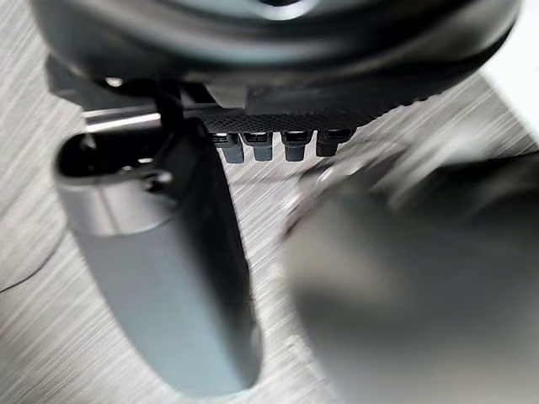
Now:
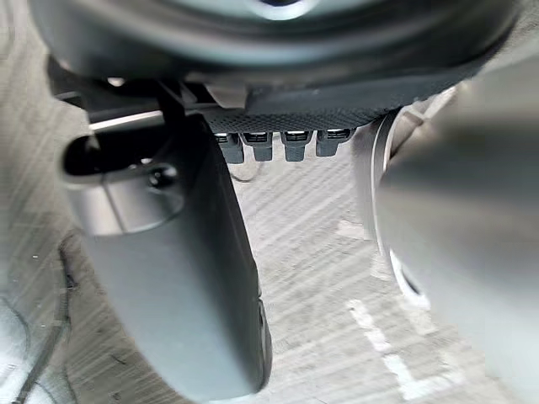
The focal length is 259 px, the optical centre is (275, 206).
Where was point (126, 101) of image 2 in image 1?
on the gripper
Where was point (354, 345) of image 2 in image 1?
[282, 391]
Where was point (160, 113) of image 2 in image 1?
on the gripper
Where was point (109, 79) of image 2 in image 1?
on the gripper
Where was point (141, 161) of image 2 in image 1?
on the gripper
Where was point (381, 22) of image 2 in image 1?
on the gripper
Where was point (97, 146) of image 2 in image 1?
on the gripper
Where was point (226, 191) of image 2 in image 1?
on the gripper
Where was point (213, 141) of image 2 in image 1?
on the gripper
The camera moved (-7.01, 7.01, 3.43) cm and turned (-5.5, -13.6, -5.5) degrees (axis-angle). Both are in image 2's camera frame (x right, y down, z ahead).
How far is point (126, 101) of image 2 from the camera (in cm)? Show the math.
In image 1: it moves with the camera, so can't triangulate
Depth by eye ≈ 5.4 cm
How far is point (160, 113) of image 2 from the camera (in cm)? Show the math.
In image 1: it moves with the camera, so can't triangulate
Depth by eye ≈ 5.5 cm
